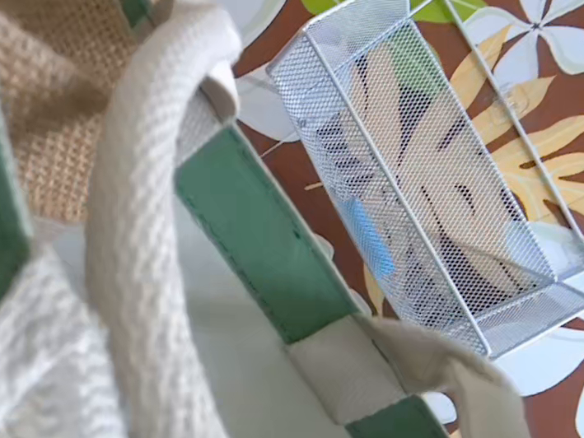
Of the spot at (347, 339) and the spot at (409, 97), the more distant from the viewpoint is the spot at (409, 97).
The spot at (236, 312) and the spot at (485, 49) sit about 17 inches from each other.
The distance separating the spot at (275, 337) and the spot at (493, 214) is roughly 16 inches.
The range from the camera to the spot at (576, 200) is 22 inches.
Of the two, the spot at (236, 312) and the spot at (493, 214), the farther is the spot at (493, 214).
Between the spot at (275, 337) and the spot at (485, 49), the greater distance from the camera belongs to the spot at (485, 49).
The distance of the spot at (347, 339) from the spot at (576, 200) is about 16 inches.
